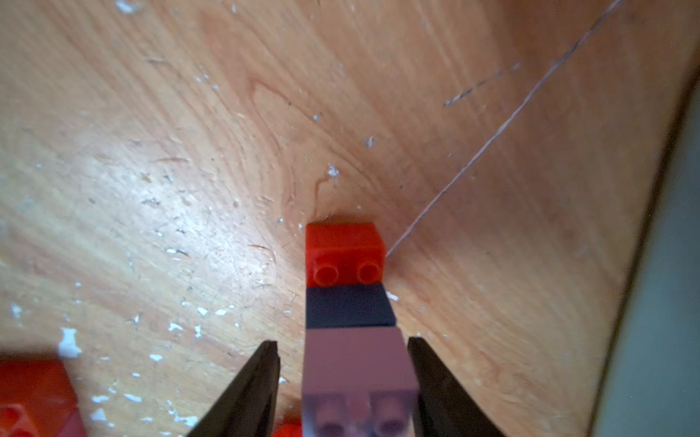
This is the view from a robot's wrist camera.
Guess how far the red brick @ x=345, y=253 is from the lens.
8.9 cm from the camera.

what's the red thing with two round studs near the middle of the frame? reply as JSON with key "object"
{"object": "toy building brick"}

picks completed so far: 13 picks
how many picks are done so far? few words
13 picks

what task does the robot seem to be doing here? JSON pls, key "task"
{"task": "picking up or assembling toy bricks"}

Give the depth of the spot at x=604, y=402 relative to the camera.
Somewhere near 19.4 cm.

How far does the spot at x=153, y=87 lie from the point of view of this shot?
It's about 8.1 cm away.

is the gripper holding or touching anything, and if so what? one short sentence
A pinkish block is between the black gripper fingers and looks to be held by them.

